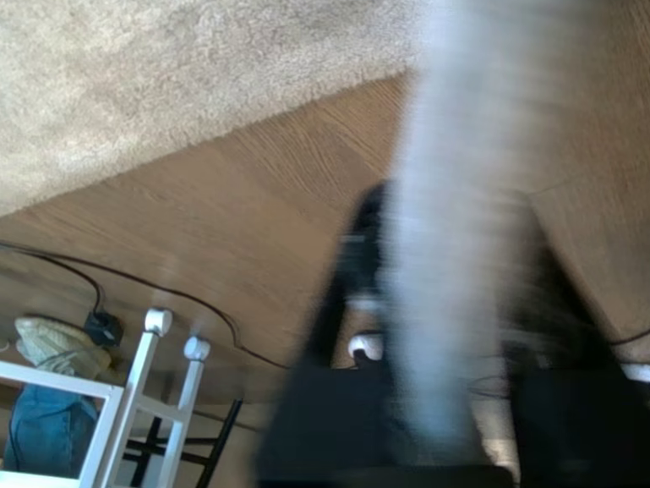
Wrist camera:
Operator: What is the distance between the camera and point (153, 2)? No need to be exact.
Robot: 39 cm
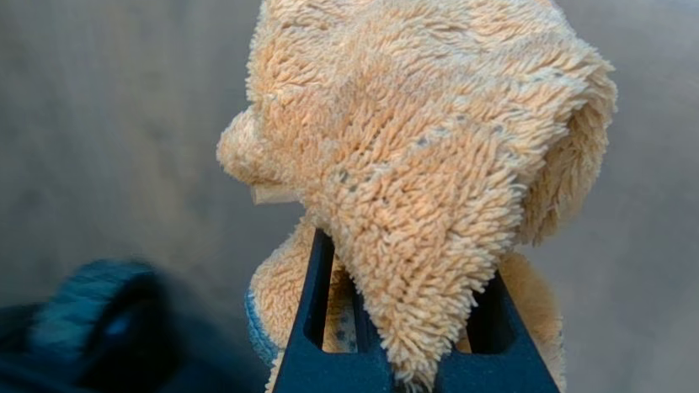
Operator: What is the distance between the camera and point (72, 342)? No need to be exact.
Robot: 47 cm
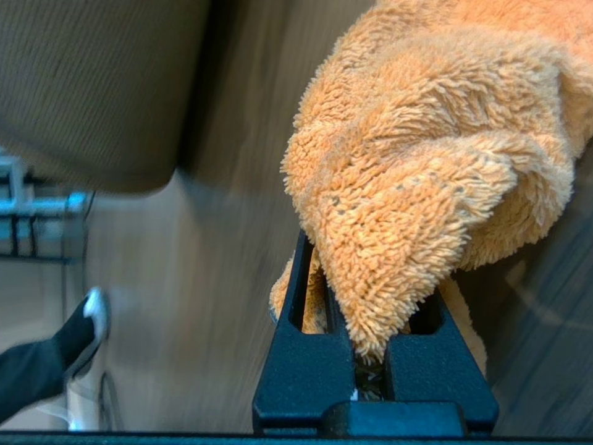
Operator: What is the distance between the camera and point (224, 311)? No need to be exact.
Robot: 33 cm
